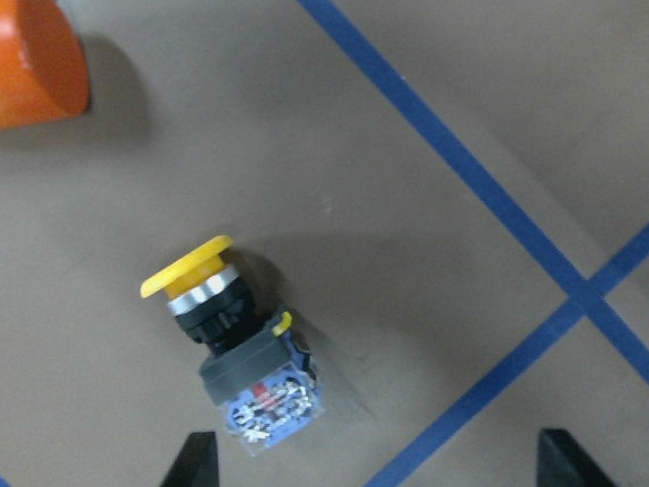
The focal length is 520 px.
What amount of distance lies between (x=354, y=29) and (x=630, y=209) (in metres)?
0.14

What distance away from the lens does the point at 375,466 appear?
0.22m

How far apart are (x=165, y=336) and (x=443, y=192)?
0.13 meters

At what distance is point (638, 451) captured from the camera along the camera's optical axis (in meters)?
0.22

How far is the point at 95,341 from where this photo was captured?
0.728 feet

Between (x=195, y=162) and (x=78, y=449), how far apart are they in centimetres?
13.2

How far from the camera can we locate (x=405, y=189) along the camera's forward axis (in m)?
0.21

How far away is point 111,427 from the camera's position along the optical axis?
0.733 ft

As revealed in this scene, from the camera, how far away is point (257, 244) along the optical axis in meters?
0.22

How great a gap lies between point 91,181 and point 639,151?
0.741 ft

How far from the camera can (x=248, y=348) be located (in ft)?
0.62

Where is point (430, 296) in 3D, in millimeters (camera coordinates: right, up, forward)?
(44, -22, 217)

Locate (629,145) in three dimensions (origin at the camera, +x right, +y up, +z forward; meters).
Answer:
(0.125, 0.040, 0.211)

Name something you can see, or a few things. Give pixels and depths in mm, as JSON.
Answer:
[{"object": "table", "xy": [484, 90], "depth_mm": 212}, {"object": "orange cylinder", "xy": [26, 57], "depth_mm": 173}, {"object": "yellow button", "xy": [229, 344], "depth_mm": 190}]

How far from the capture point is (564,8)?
20.9 cm
